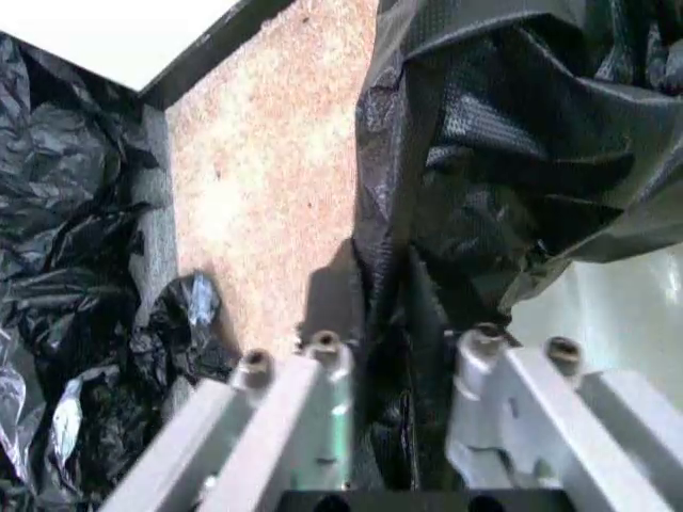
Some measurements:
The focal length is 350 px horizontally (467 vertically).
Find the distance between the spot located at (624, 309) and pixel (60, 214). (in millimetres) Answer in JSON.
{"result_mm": 780}
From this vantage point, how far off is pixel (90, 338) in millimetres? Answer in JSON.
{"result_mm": 610}
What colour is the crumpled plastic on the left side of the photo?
The crumpled plastic is black.
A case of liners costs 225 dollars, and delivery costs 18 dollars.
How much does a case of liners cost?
225 dollars
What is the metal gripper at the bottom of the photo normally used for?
Gripping and picking things up
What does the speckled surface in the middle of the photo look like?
It is a flat, pinkish-beige surface with a speckled texture.
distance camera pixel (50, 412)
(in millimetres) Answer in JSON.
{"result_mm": 550}
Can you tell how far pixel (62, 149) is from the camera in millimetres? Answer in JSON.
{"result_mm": 561}
